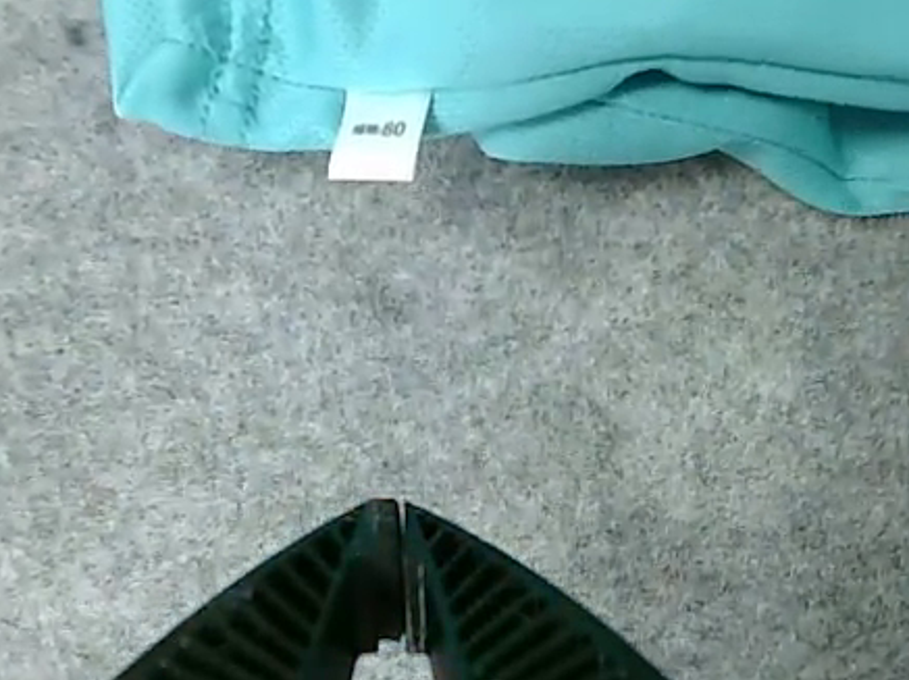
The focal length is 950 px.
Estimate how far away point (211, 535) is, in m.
0.201
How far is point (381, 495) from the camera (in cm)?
19.6
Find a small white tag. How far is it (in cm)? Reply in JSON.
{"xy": [381, 134], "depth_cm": 15.7}
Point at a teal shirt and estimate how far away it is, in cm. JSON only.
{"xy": [899, 50], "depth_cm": 14.8}
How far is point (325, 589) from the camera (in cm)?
11.4
